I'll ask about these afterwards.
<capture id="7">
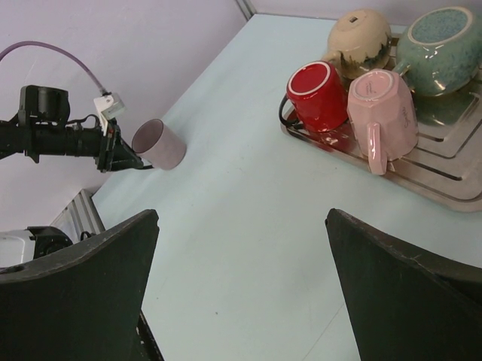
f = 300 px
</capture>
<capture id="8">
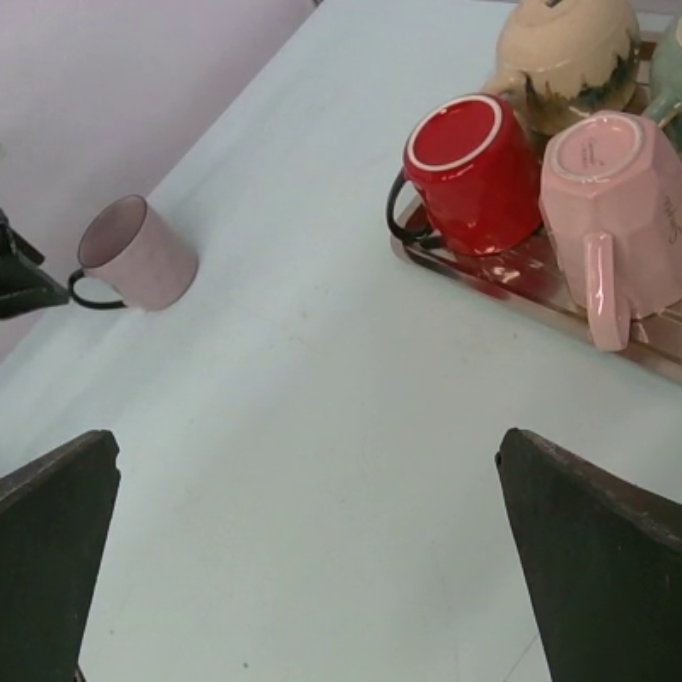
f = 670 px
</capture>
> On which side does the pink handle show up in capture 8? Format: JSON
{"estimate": "right"}
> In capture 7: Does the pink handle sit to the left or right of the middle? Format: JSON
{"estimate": "right"}
